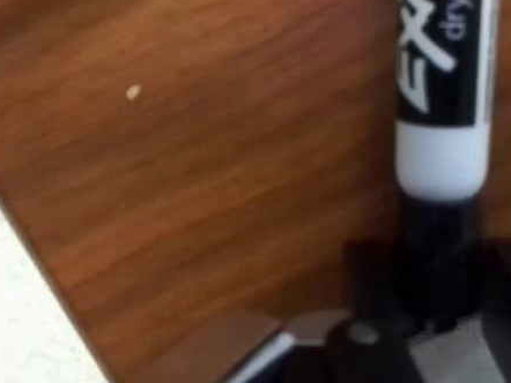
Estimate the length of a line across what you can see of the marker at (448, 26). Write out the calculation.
True size ≈ 1.6 cm
Endpoints: (399, 25), (496, 28)
Size in the image = √((496 − 399)² + (28 − 25)²) = 97 px
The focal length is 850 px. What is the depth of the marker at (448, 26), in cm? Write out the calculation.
Depth = focal length × true size ÷ size in the image = 850 × 1.6 ÷ 97 = 14.0 cm
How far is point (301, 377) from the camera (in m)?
0.117
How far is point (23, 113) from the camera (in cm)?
16.6
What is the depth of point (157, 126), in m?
0.167
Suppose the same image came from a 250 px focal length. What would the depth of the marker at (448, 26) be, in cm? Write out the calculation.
Depth = focal length × true size ÷ size in the image = 250 × 1.6 ÷ 97 = 4.1 cm
